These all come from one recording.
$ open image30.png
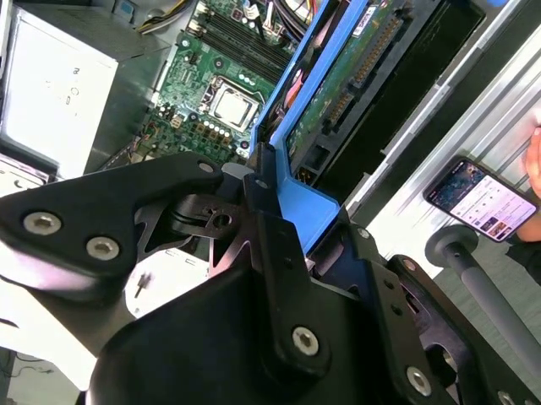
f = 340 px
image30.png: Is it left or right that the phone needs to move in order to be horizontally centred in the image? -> left
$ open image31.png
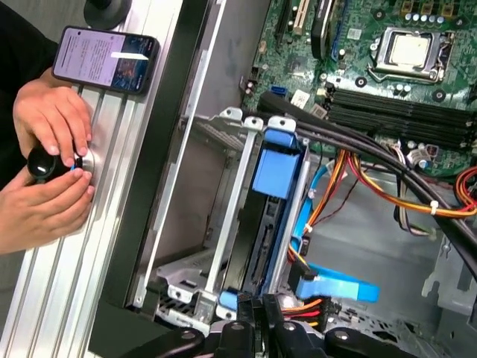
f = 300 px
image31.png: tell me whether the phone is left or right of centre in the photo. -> left
